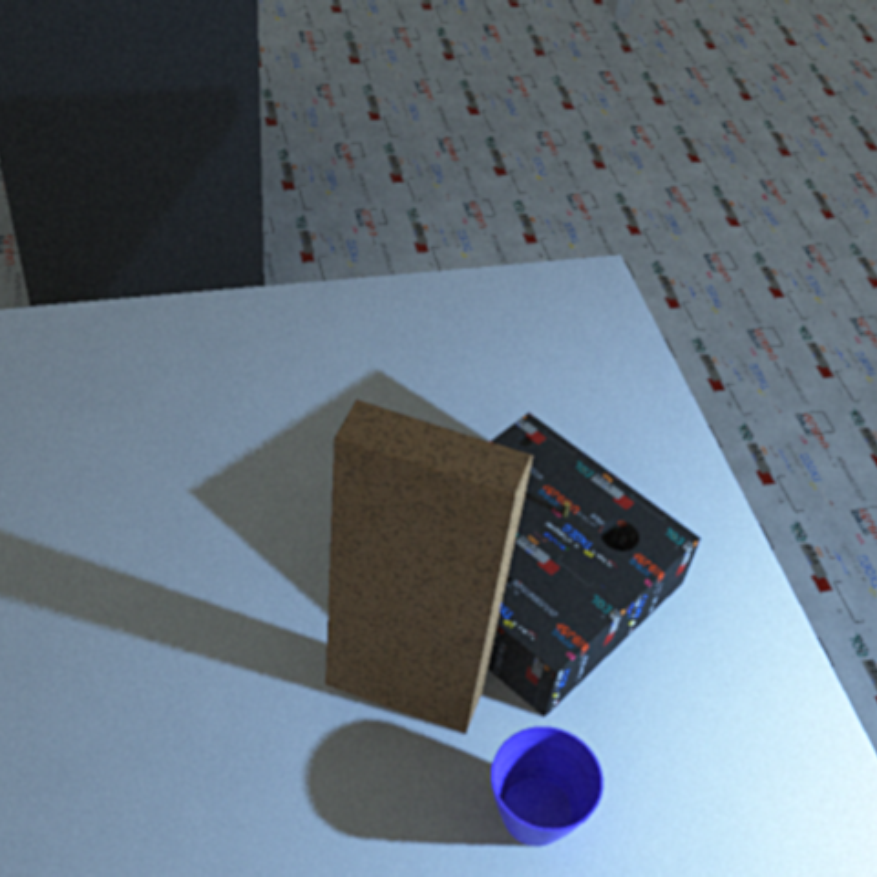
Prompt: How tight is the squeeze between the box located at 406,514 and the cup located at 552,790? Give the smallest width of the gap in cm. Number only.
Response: 3

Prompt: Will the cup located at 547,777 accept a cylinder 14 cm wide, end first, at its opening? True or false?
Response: false

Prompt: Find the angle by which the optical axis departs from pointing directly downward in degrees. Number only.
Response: 42

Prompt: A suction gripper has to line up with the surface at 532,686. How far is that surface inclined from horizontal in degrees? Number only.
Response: 90

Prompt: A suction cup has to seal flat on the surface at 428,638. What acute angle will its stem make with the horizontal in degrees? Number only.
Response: 0

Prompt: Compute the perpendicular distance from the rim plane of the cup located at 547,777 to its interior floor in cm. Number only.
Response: 4

